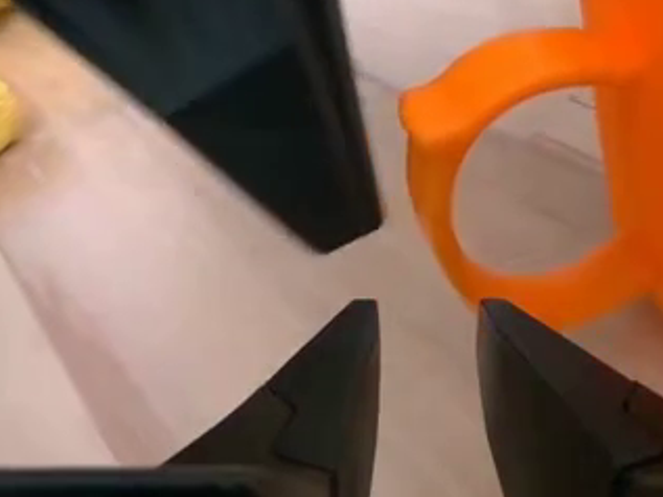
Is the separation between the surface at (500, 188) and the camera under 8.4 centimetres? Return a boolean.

false

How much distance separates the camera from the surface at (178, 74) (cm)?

11.8 centimetres

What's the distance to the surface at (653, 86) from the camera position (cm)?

9.2 centimetres

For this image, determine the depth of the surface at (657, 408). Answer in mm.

69 millimetres

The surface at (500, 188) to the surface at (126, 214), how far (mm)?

133 millimetres

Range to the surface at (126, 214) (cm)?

24.6 centimetres

